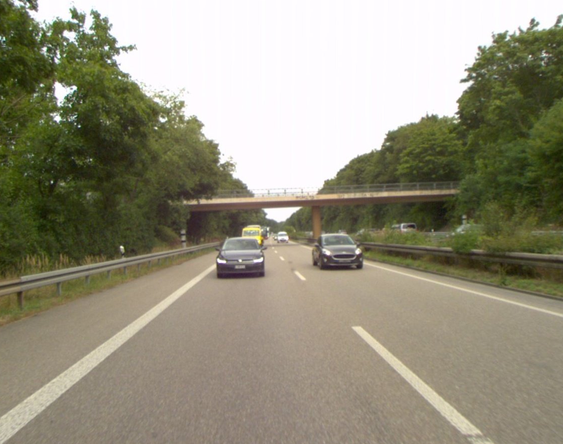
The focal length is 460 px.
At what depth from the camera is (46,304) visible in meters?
10.9

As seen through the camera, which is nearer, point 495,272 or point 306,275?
point 495,272

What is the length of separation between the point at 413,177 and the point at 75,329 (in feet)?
212

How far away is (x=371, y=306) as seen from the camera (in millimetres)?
9820

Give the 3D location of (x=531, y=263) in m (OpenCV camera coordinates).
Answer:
(6.06, 1.04, 11.61)

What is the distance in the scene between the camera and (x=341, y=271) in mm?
18044

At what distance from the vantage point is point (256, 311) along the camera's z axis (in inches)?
375

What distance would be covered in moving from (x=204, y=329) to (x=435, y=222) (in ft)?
204

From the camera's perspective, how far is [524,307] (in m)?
9.48

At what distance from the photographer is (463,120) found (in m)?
72.8

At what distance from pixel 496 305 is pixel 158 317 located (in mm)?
7001

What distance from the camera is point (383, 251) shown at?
2654 centimetres

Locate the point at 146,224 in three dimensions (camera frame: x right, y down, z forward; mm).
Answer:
(-9625, 192, 31581)

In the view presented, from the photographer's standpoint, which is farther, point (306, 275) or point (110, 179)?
point (110, 179)

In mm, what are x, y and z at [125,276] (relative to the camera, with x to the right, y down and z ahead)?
(-6198, 2129, 17447)

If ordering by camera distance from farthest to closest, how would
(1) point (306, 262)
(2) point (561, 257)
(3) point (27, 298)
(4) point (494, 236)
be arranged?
(1) point (306, 262) → (4) point (494, 236) → (2) point (561, 257) → (3) point (27, 298)

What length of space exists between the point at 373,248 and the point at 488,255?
15130 millimetres

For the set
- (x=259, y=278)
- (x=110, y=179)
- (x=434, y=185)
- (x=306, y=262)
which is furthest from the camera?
(x=434, y=185)

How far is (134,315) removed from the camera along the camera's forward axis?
954 centimetres

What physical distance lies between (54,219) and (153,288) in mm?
6848

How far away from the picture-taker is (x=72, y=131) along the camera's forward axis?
55.7 feet

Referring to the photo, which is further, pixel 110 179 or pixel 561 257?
pixel 110 179

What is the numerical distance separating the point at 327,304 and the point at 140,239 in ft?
78.1
